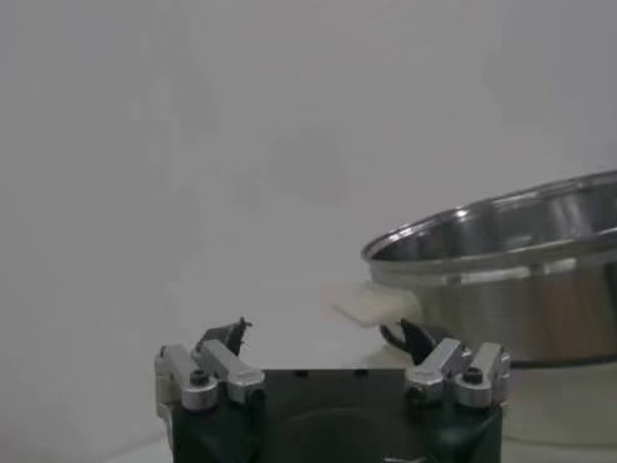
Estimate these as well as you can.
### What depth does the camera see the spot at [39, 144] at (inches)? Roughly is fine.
roughly 21 inches

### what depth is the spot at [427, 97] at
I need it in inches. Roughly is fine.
roughly 26 inches

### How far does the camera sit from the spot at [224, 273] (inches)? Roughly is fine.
roughly 24 inches

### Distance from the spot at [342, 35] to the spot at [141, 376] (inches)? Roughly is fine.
roughly 23 inches

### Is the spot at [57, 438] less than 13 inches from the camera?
nope

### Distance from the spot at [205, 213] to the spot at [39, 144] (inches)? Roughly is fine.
roughly 9 inches

